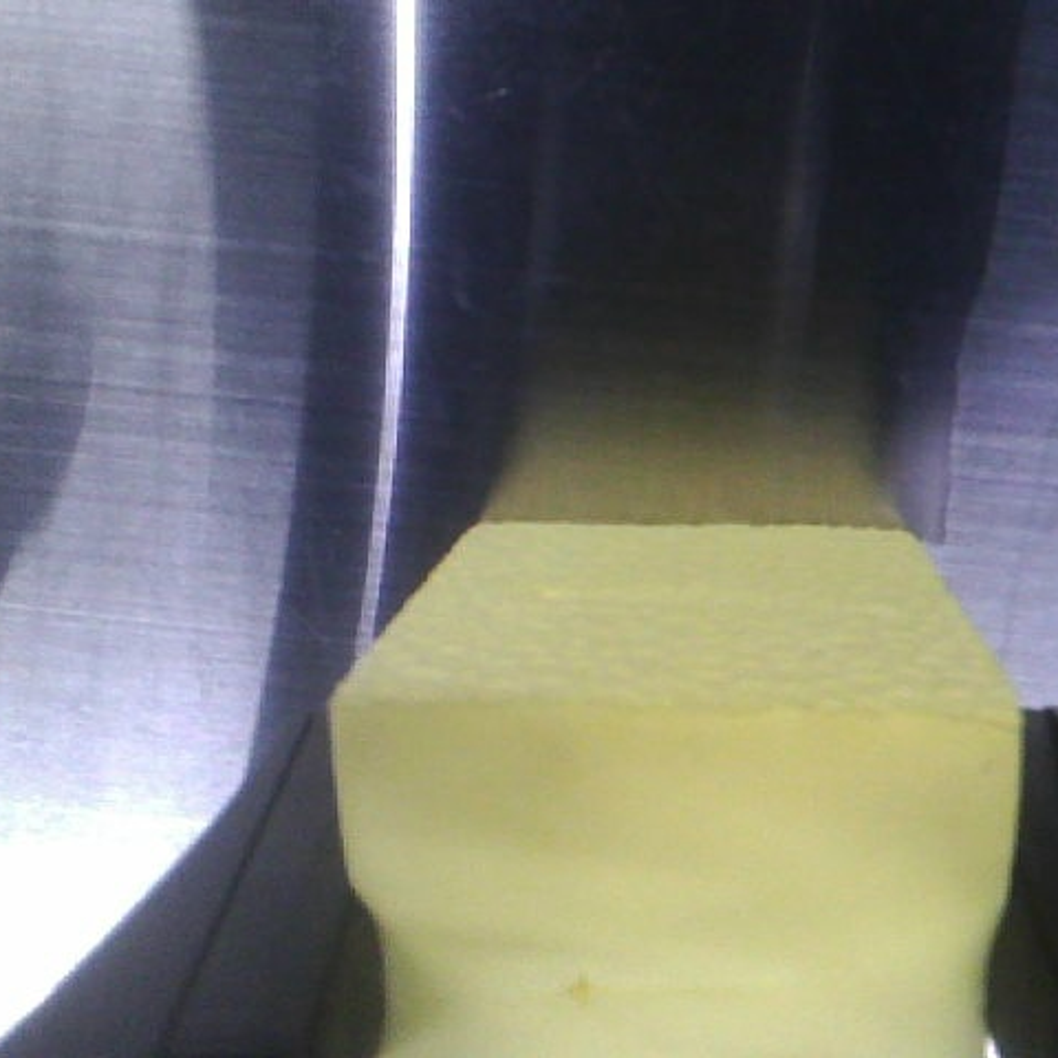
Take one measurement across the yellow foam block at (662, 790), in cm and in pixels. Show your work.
True size: about 5.0 cm
Edges: (340, 790), (1017, 790)
Apparent size = 1017 - 340 = 677 px
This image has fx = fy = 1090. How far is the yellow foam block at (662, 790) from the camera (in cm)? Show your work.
Distance = focal length * true size / apparent size = 1090 * 5.0 / 677 = 8.1 cm
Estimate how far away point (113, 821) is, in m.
0.17
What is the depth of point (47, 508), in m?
0.16
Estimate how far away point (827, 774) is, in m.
0.08
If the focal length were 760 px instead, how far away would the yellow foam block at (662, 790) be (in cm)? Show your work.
Distance = focal length * true size / apparent size = 760 * 5.0 / 677 = 5.6 cm
